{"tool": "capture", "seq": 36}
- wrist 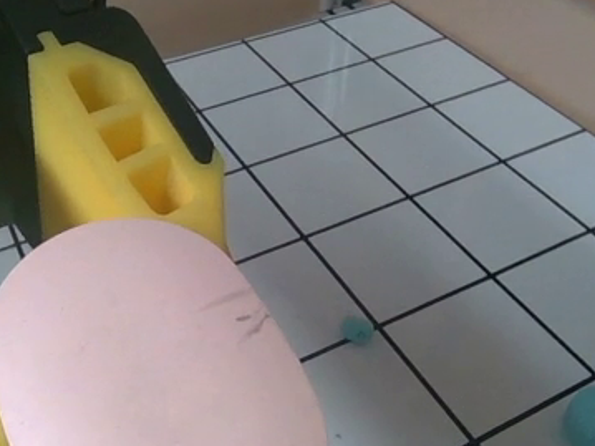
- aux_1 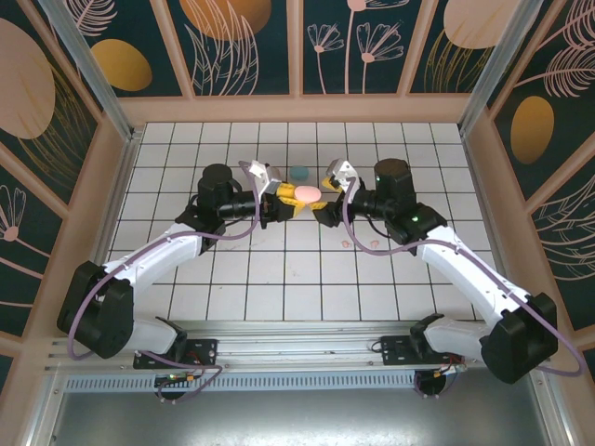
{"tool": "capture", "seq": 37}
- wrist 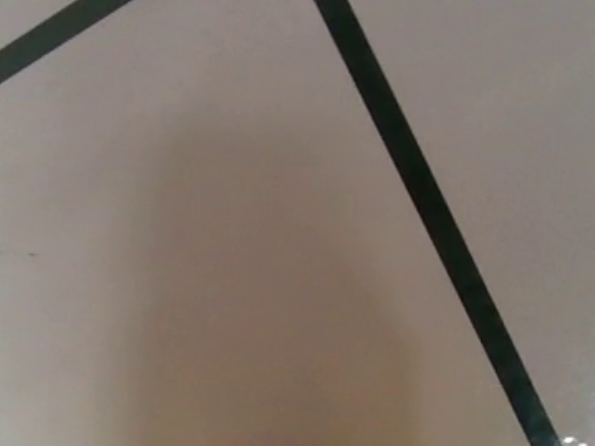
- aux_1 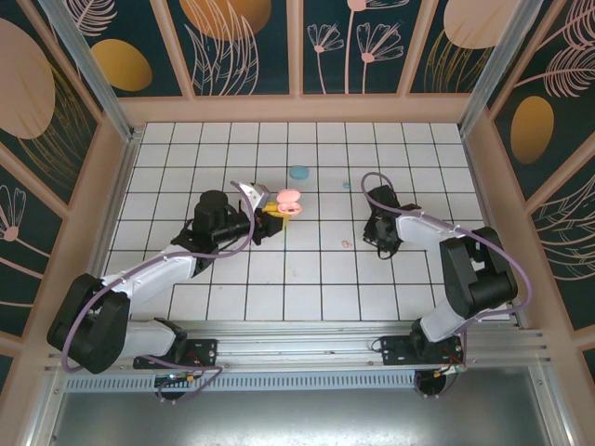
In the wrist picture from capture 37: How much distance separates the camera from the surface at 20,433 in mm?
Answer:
98
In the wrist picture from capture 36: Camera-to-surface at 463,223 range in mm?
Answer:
531
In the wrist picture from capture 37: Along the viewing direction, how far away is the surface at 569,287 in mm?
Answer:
90
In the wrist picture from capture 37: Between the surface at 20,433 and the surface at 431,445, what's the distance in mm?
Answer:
63
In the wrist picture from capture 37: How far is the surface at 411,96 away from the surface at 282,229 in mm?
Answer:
24
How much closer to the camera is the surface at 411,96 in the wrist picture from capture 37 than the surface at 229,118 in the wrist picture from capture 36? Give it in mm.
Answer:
541
